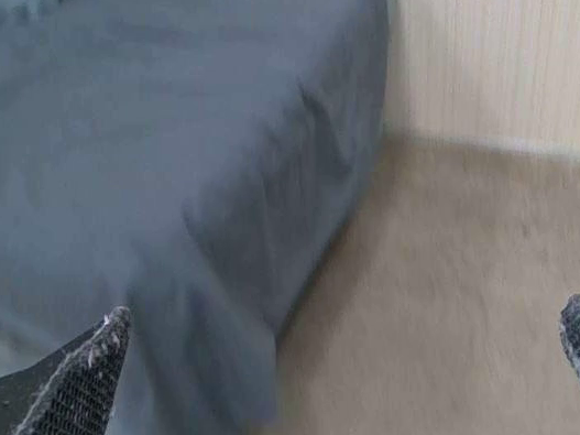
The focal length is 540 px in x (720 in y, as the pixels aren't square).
Q: Please compare the spot at pixel (427, 220) and the spot at pixel (121, 203) and say which is nearer to the camera.
A: the spot at pixel (121, 203)
Q: Please compare the spot at pixel (400, 122) and the spot at pixel (23, 65) and say which is nearer to the camera.
A: the spot at pixel (23, 65)
Q: Please compare the spot at pixel (276, 101) and the spot at pixel (19, 75) and say which is nearer to the camera.
A: the spot at pixel (276, 101)
